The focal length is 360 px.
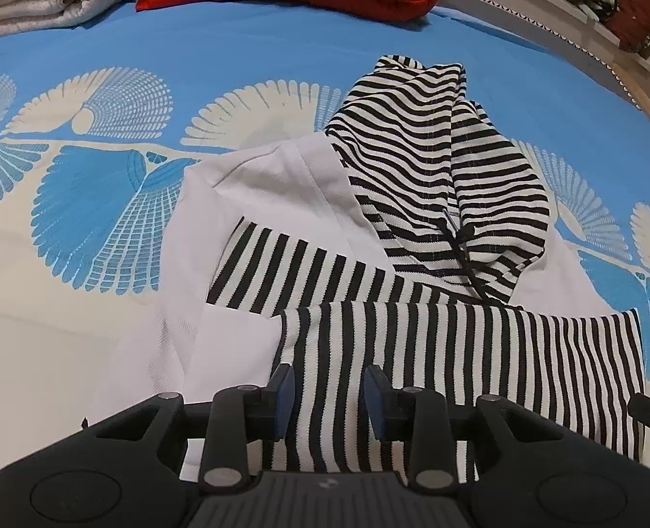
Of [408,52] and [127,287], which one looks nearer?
[127,287]

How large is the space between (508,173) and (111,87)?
48.8cm

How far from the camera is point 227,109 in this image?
36.3 cm

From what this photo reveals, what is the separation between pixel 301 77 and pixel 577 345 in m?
0.43

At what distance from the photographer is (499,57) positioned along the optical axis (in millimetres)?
574

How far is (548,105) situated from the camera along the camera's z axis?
0.51 metres

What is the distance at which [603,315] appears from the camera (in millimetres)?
297

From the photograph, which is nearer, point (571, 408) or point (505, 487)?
point (505, 487)

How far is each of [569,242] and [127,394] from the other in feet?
1.47

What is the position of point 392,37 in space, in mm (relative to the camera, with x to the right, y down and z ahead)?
(112, -396, 529)

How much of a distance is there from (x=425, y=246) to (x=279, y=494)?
0.25 meters

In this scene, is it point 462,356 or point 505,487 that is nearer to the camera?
point 505,487

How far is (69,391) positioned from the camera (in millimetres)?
199

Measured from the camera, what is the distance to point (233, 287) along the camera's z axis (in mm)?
245

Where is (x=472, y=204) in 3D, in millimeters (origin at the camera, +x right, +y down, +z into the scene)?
(140, -58, 322)

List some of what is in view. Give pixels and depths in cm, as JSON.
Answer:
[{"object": "striped panel", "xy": [486, 344], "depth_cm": 24.6}, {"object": "blue fan-patterned bed sheet", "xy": [74, 107], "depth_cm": 34.4}, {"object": "black-and-white striped hood", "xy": [438, 170], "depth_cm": 33.8}]

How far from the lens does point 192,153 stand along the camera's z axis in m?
0.32

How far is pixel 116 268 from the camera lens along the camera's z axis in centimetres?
25.4
